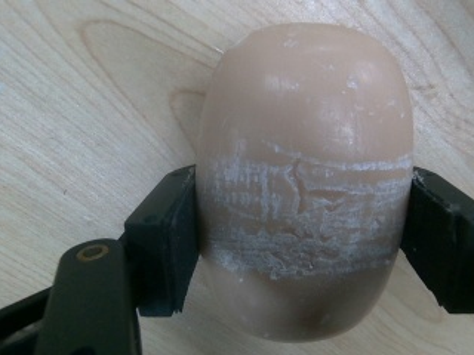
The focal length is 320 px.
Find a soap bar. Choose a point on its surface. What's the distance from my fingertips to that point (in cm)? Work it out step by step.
Where the fingertips would meet: pixel (306, 196), depth ≈ 11.2 cm
Soap bar: pixel (304, 151), depth ≈ 7.0 cm
Ahead = object depth - fingertip depth = 7.0 - 11.2 = -4.2 cm
Right of the fingertips ≈ -0.4 cm
Down from the fingertips ≈ -1.2 cm
Straight-line distance = √(ahead² + right² + down²) = √((-4.2)² + (-0.4)² + (-1.2)²) = 4.4 cm
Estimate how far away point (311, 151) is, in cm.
7.0
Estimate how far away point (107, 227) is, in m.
0.106
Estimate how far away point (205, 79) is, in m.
0.094
